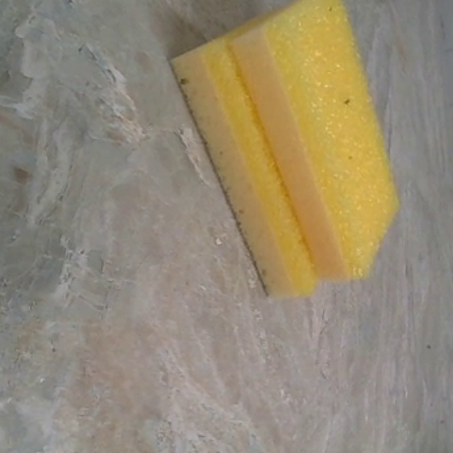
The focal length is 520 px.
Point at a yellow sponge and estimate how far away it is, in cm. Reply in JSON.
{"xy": [302, 70], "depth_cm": 19.5}
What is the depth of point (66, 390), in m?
0.155
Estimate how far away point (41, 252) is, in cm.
14.9
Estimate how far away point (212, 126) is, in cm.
20.6
